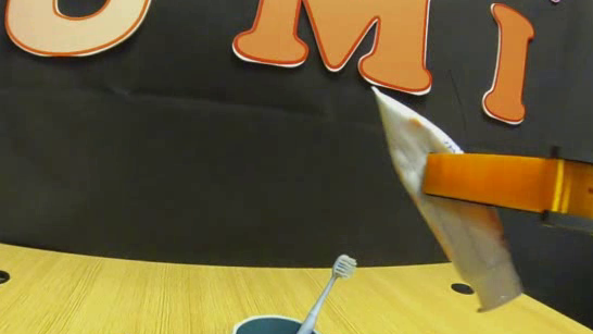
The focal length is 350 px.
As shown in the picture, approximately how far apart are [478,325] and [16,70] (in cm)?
92.4

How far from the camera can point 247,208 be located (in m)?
0.610

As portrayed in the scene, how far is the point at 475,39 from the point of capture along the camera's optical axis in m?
0.604

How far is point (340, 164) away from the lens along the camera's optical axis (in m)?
0.643

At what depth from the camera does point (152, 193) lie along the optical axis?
1.816ft

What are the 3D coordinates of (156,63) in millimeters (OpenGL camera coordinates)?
(-218, 196, -510)

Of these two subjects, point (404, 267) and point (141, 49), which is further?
point (404, 267)

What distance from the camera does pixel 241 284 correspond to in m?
0.557

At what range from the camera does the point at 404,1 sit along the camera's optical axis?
59.1 centimetres

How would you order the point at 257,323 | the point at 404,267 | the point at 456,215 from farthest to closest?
1. the point at 404,267
2. the point at 257,323
3. the point at 456,215

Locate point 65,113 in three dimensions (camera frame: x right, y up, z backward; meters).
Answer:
(-0.376, 0.110, -0.479)

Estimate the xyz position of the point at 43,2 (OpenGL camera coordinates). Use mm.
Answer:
(-408, 340, -417)

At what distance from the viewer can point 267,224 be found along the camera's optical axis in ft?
2.066

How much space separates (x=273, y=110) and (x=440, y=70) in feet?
1.153

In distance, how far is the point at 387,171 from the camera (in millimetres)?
664

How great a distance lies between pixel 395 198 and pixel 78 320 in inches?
23.77

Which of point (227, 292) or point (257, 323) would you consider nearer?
point (257, 323)

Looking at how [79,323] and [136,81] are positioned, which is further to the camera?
[136,81]

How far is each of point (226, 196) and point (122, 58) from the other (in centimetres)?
32.5

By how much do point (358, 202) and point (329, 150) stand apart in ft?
0.438

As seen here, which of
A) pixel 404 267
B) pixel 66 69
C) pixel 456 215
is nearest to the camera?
pixel 456 215

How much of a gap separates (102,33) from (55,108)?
165 mm

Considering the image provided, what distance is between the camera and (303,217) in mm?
647
